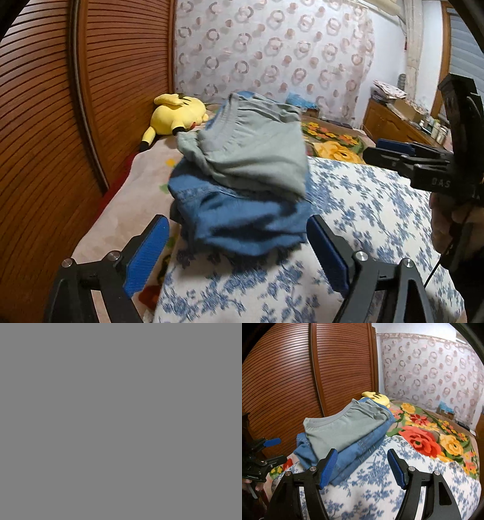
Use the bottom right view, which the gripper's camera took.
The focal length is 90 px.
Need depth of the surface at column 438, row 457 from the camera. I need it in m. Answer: Approximately 0.481 m.
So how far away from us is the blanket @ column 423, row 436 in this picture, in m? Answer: That's 0.664 m.
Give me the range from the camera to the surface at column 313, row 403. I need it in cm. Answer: I'd say 71.1 cm.
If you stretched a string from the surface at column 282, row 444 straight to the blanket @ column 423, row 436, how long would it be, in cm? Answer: Around 120.1 cm, point to point.
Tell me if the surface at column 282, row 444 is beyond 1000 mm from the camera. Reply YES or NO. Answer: NO
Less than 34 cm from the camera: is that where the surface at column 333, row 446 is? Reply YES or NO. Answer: YES
